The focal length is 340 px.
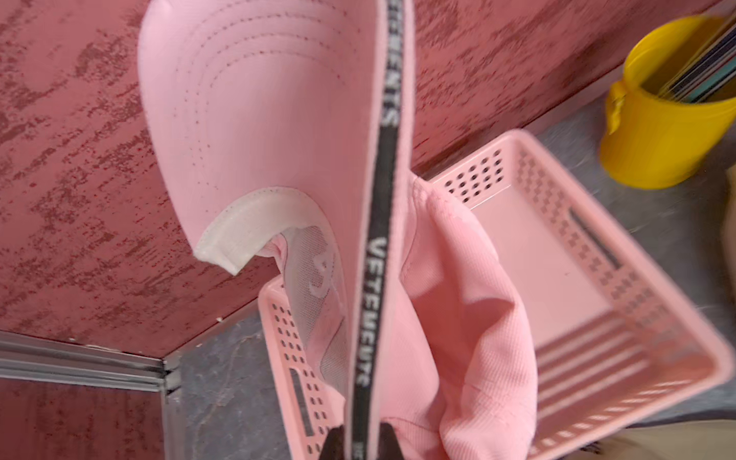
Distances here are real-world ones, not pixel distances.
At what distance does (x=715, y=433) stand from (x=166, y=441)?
635 millimetres

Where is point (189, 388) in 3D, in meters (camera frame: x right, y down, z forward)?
(-0.255, 0.211, 0.476)

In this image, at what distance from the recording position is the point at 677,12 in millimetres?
447

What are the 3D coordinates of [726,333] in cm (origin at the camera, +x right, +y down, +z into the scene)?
(31.3, 8.5, 30.5)

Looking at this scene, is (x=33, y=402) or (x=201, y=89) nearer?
(x=201, y=89)

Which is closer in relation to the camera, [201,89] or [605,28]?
[201,89]

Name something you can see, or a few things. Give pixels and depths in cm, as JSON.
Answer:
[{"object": "pink basket", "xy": [628, 261], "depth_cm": 28.6}, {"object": "pink baseball cap", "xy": [267, 74], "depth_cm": 11.6}]

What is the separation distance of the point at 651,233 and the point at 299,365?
15.40 inches

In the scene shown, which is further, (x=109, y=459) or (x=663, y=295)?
(x=109, y=459)

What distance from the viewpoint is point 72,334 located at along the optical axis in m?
0.423

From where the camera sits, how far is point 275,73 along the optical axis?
115 mm

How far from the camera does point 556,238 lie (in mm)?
384

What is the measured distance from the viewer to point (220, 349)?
485mm

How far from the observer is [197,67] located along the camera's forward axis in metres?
0.117

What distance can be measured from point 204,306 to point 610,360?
49.6 cm

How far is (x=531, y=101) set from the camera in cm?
45.6

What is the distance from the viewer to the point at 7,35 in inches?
8.23

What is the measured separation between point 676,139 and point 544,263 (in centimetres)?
15.0
